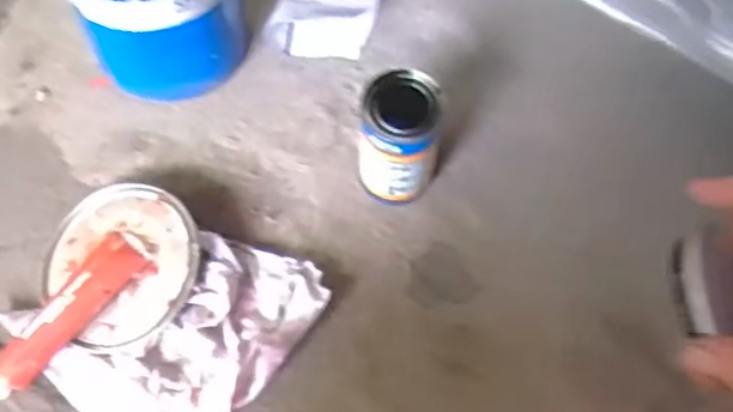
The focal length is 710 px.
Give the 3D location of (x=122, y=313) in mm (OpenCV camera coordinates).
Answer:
(-217, 95, 628)

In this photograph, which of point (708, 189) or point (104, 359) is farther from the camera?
point (104, 359)

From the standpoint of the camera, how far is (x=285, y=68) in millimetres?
759

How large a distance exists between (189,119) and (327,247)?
7.67 inches

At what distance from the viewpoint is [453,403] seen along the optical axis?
608mm

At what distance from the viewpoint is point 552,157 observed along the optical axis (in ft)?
2.351

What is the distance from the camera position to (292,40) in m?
0.771

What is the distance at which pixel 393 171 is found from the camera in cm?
63.4

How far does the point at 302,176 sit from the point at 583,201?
27.8 centimetres

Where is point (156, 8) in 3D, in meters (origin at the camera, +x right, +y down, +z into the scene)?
(-0.181, -0.170, 0.608)

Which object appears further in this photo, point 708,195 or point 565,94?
point 565,94

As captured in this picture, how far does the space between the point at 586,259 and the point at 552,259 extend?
0.031 meters

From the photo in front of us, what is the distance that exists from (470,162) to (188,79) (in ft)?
0.967

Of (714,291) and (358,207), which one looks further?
(358,207)

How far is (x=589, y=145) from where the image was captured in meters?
0.710

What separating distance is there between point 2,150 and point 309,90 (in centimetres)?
31.1

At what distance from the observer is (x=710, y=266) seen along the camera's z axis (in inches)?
14.57

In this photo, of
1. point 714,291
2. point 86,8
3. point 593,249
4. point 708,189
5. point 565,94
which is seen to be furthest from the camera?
point 565,94

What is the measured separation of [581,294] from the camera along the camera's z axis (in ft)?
2.161

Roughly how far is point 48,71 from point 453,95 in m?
0.427

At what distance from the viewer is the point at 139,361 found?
61.7 cm

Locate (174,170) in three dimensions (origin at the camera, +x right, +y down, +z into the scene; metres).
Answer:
(-0.191, -0.035, 0.703)

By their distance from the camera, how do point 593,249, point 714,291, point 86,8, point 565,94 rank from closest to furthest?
point 714,291 → point 86,8 → point 593,249 → point 565,94
